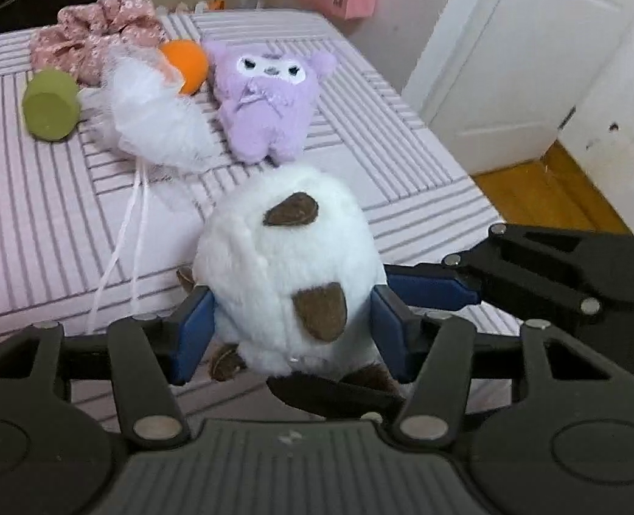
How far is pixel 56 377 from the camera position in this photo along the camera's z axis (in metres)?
0.075

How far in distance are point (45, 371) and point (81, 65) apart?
0.845 ft

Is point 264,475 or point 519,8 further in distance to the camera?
point 519,8

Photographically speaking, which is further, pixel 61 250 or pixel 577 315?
pixel 61 250

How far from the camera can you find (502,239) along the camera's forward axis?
0.181 meters

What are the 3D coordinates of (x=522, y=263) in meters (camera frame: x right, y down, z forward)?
(0.085, 0.005, 0.175)

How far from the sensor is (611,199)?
4.670ft

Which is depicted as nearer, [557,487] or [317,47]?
[557,487]

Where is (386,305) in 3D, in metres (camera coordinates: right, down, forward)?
(0.021, 0.015, 0.136)

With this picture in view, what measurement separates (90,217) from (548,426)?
0.237 meters

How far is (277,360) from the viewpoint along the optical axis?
15.2 cm

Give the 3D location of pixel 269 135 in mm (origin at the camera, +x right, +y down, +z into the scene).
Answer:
(-30, -76, 275)

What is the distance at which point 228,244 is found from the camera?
0.154 metres

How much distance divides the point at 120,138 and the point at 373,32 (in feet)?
2.580

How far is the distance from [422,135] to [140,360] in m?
0.331

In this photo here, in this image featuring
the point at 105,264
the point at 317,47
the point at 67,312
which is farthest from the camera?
the point at 317,47

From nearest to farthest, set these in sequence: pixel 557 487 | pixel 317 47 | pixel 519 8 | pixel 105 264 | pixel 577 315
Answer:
pixel 557 487 → pixel 577 315 → pixel 105 264 → pixel 317 47 → pixel 519 8

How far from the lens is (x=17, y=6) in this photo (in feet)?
1.910

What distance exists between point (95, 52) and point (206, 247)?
191mm

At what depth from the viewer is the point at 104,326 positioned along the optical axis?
7.89 inches

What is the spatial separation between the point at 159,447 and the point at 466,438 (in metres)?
0.045

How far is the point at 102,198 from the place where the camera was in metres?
0.237

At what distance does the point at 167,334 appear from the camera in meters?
0.111
